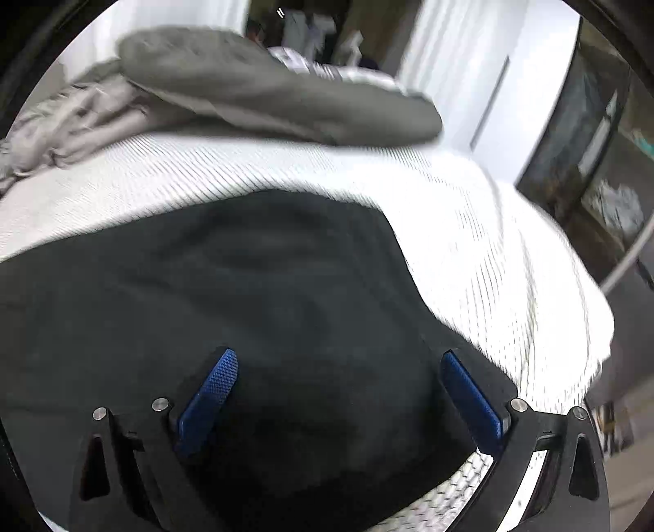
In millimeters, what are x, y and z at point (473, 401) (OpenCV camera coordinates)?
(49, 43, 71)

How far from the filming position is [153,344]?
9.8 cm

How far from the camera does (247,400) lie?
0.095m

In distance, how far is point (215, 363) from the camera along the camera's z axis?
85 millimetres

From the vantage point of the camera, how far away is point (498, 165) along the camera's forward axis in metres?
1.406

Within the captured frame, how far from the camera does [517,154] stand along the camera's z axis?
1250 mm

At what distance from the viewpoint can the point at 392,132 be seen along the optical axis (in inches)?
18.26

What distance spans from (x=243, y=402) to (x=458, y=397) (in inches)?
3.47

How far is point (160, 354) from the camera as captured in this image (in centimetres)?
9.6

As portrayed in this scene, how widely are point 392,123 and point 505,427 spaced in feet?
1.820

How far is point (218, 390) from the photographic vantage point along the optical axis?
8.1 centimetres

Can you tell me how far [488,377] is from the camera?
0.251 ft

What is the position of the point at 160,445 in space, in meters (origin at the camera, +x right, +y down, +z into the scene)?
(-0.043, 0.042, 0.042)

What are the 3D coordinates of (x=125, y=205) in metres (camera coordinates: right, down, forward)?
(-0.252, -0.088, 0.219)
